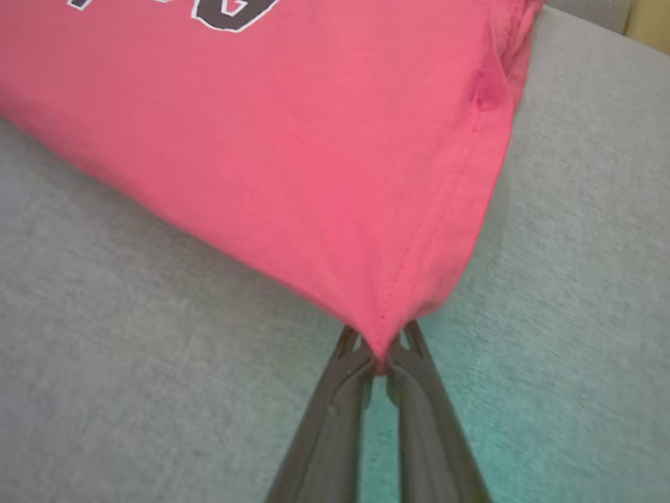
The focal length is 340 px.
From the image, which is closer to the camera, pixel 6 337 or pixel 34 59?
pixel 6 337

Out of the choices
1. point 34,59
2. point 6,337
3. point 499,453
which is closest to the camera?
point 499,453

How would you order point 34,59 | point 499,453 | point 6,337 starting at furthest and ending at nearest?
point 34,59, point 6,337, point 499,453

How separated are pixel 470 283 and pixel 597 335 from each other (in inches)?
2.38

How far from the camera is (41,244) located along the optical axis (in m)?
0.16

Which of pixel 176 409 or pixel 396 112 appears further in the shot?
pixel 396 112

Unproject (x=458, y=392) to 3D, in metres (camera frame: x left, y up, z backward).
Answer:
(-0.048, -0.055, -0.125)

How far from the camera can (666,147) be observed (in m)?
0.19

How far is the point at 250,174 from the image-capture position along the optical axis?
0.15m

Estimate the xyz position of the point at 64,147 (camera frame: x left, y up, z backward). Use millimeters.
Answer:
(118, 45, -166)

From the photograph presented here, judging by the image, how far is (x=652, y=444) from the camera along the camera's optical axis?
11.5 cm

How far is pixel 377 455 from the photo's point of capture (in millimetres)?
112

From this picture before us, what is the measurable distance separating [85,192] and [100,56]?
0.07 meters

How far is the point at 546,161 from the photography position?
0.584 ft

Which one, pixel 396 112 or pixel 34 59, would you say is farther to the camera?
pixel 34 59

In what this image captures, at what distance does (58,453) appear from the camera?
0.12 metres

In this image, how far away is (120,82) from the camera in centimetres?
17.7

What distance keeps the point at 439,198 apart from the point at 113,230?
13.8 centimetres

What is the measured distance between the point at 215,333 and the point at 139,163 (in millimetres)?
79

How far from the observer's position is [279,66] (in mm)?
175

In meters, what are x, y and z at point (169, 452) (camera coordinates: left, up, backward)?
(0.059, -0.071, -0.122)

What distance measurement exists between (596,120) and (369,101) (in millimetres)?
146

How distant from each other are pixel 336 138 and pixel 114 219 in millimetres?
102
